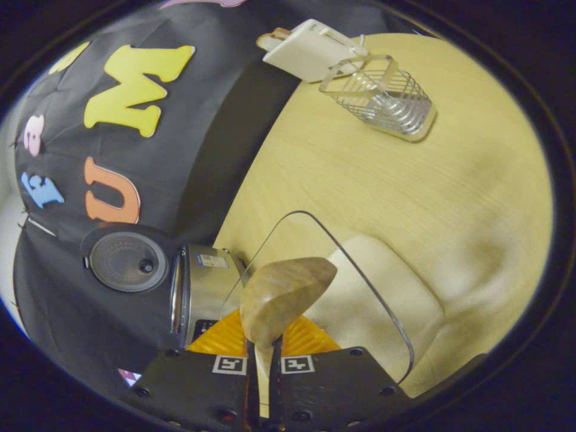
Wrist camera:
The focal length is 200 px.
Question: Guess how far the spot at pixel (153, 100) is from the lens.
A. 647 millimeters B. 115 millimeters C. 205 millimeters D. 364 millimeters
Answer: D

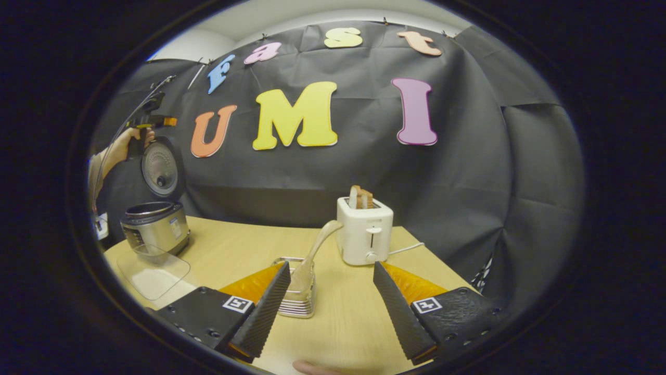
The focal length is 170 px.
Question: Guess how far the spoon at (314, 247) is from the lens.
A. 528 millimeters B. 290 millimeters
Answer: B

